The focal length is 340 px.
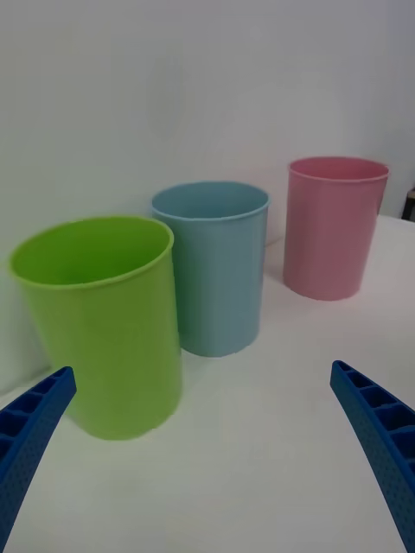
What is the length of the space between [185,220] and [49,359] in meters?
0.211

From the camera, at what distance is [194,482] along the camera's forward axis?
1.153 feet

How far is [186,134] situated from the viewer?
516 mm

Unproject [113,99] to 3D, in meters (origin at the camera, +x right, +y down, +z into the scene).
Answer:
(-0.117, -0.226, 0.427)

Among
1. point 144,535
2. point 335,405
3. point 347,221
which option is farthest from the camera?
point 347,221

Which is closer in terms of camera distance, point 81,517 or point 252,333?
point 81,517

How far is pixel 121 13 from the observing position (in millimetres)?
399

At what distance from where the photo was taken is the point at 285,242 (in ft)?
2.107

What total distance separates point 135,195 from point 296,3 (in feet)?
1.433

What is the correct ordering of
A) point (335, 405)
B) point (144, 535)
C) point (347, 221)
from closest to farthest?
point (144, 535) → point (335, 405) → point (347, 221)

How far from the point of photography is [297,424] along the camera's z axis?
401 millimetres

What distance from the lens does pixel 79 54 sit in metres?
0.384

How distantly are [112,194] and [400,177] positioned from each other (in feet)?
3.388

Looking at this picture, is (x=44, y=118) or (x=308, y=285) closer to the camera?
(x=44, y=118)

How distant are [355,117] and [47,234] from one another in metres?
0.771

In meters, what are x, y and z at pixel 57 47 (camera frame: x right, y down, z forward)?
(-0.163, -0.252, 0.368)

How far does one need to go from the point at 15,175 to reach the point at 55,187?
46 millimetres

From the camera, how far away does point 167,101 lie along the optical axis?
476mm

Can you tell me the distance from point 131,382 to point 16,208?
0.242 m

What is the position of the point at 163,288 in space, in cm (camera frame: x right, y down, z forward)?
(-4.2, 1.0, 33.7)

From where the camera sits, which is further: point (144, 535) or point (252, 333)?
point (252, 333)

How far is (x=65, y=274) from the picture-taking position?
406mm

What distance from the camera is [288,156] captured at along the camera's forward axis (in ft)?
2.288
